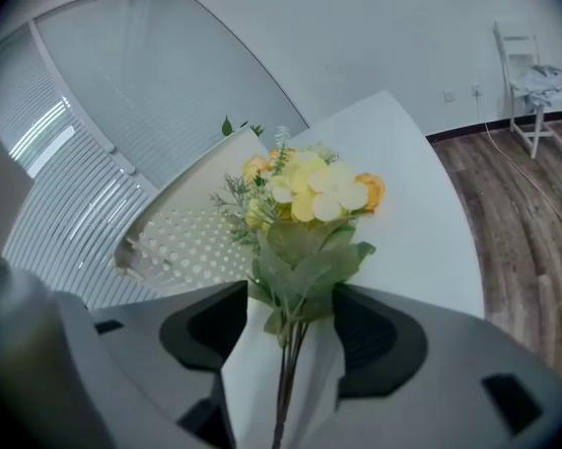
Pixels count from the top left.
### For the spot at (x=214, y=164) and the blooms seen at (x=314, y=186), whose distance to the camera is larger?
The spot at (x=214, y=164) sits farther back.

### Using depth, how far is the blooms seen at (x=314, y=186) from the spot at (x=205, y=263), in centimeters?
About 14 centimeters apart.

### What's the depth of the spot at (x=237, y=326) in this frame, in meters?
Depth: 0.08 meters.

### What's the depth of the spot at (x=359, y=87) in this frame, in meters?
I'd say 0.80 meters.

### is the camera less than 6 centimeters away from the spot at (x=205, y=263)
no

